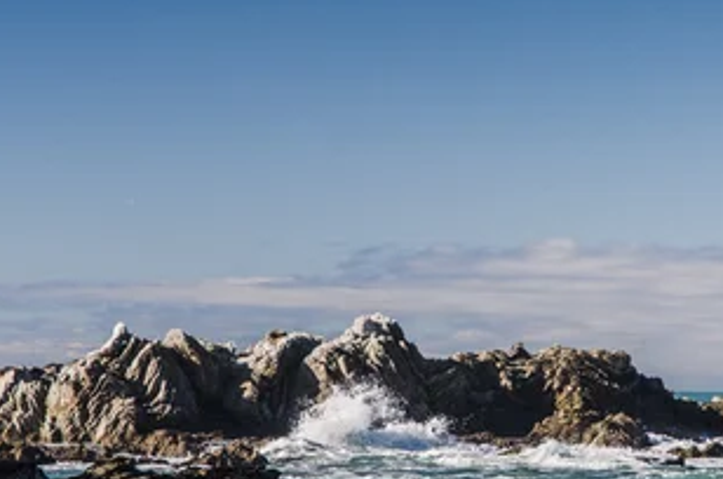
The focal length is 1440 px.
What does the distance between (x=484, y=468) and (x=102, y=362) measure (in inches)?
996

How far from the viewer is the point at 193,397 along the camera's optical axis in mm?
78390

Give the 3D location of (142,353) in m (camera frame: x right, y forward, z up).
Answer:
(-11.93, 78.70, -6.22)

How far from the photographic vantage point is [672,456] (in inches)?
2535

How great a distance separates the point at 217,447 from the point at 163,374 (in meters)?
10.9

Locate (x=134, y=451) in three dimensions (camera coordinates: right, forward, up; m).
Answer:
(-10.91, 69.50, -10.26)

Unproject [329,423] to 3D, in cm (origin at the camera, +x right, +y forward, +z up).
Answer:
(-174, 7860, -1011)

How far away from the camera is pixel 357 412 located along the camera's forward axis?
260 ft

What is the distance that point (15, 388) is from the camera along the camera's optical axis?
8051 cm

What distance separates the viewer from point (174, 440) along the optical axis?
225ft

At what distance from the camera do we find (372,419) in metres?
79.5

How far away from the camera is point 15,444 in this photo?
70612 millimetres

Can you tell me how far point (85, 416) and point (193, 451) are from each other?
11.5 m

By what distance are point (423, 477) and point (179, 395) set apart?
2227cm

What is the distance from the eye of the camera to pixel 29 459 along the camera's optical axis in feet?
201

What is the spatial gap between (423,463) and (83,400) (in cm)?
2036

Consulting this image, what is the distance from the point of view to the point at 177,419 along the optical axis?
75747mm
